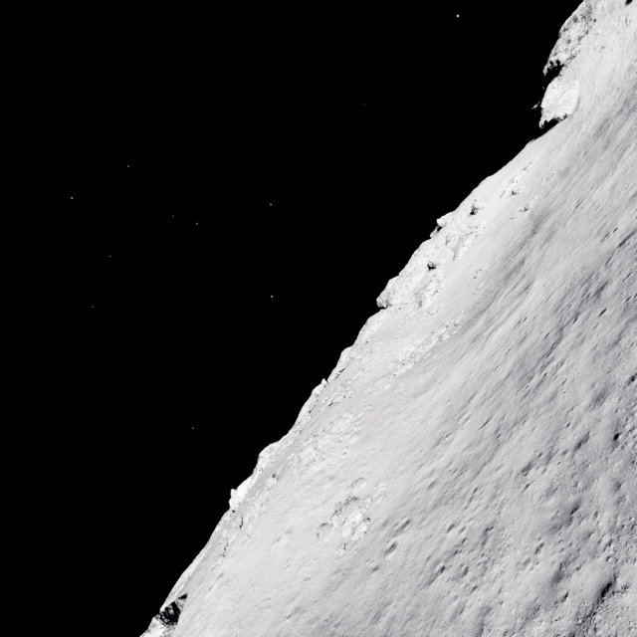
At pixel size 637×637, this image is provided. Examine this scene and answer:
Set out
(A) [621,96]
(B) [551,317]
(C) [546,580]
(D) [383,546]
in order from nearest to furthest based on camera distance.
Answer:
1. (C) [546,580]
2. (D) [383,546]
3. (B) [551,317]
4. (A) [621,96]

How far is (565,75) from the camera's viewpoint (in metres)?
72.1

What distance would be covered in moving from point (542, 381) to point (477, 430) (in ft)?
12.3

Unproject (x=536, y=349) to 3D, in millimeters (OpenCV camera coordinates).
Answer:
(10798, 1550, 15742)

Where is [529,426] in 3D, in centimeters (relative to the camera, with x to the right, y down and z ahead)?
(792, 406, 1198)

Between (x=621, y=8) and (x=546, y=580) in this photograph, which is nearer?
(x=546, y=580)

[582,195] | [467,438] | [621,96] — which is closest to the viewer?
[467,438]

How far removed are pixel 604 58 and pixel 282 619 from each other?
98069mm

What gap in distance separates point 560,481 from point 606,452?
1446 mm

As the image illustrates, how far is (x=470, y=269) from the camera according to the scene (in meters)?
52.6

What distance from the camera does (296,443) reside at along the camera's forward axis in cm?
3881

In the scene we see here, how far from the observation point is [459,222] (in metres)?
77.2

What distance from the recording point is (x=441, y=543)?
11.4 meters

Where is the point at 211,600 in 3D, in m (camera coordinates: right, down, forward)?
(-8.20, 21.62, 24.41)

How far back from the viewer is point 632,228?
16188 mm

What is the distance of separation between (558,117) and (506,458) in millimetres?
85358

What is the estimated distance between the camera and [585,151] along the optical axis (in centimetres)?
4462

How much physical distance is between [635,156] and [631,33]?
2323 inches

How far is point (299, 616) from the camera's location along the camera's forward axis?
15203mm

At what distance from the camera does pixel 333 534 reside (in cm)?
1870

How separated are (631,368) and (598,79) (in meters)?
82.9

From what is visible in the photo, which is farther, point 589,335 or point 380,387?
point 380,387

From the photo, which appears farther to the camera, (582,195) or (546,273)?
(582,195)
